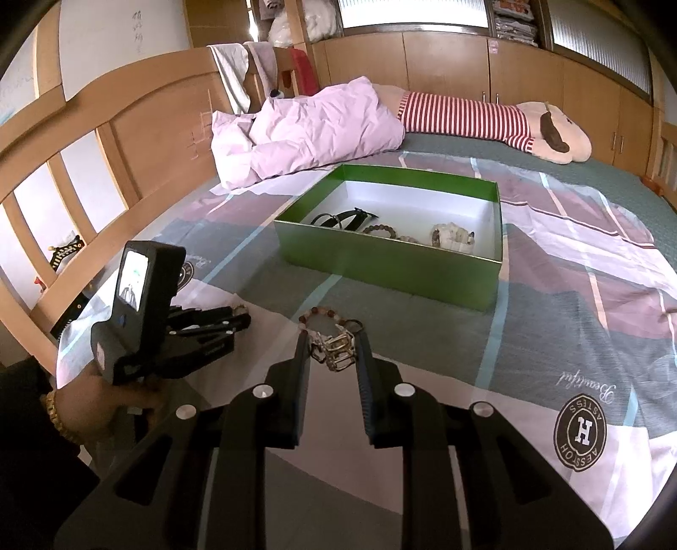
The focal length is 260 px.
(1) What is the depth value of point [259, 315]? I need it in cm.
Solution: Point [259, 315] is at a depth of 30.3 cm.
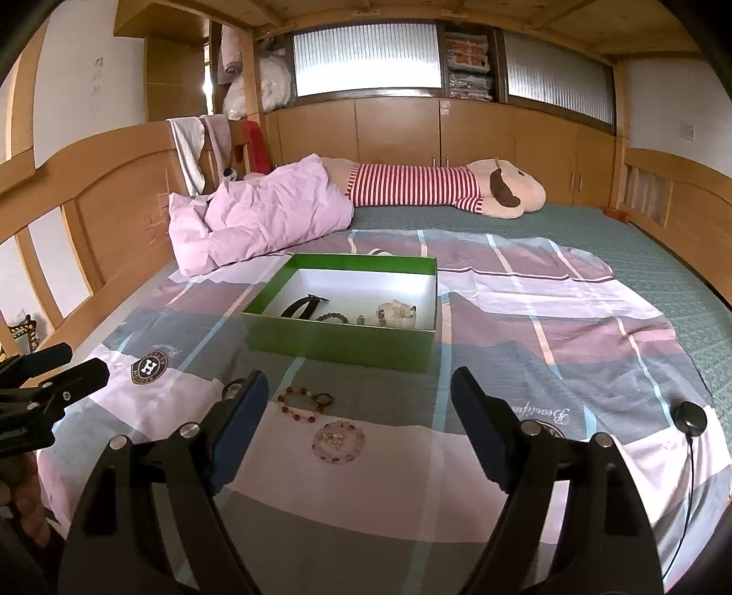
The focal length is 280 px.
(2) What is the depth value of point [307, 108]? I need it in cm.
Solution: Point [307, 108] is at a depth of 109.0 cm.
